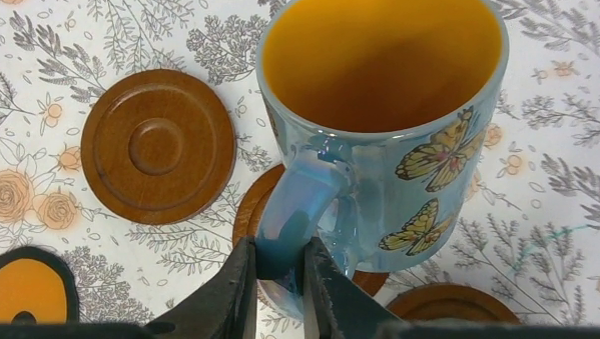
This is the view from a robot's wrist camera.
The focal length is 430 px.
1. Checking: how far is pixel x=555, y=220 from my camera right now in mm? Just the number.
297
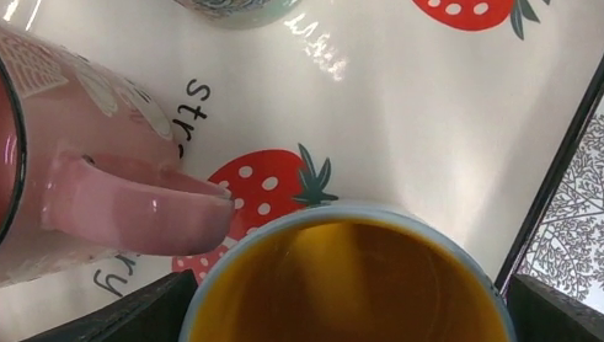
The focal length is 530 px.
2. Checking: how far is pixel x=31, y=92 from my camera right now in mm? Just the number.
141
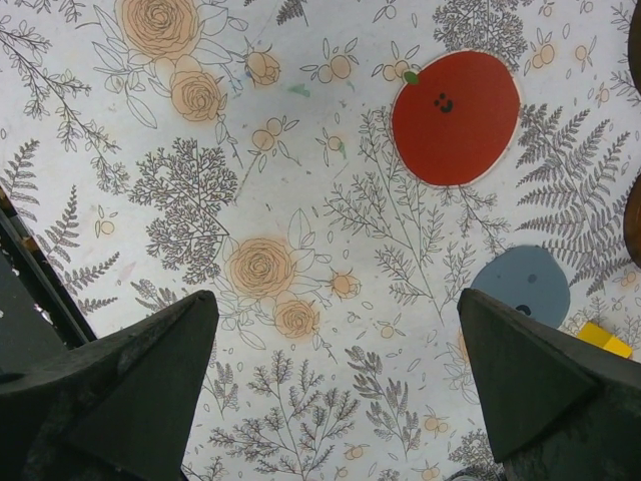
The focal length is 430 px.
3. Checking: how far is pixel x=247, y=130 from my camera right now in mm? Just the number.
250
